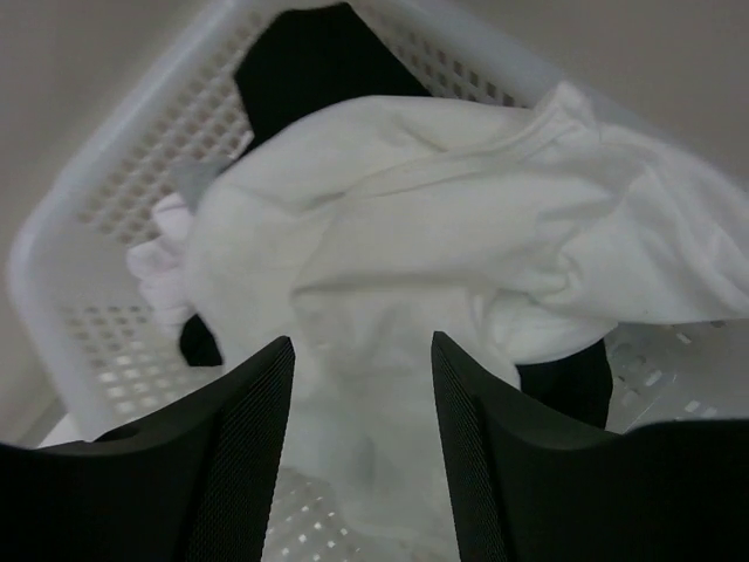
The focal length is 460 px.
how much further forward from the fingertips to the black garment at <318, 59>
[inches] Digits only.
5.2
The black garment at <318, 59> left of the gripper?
Yep.
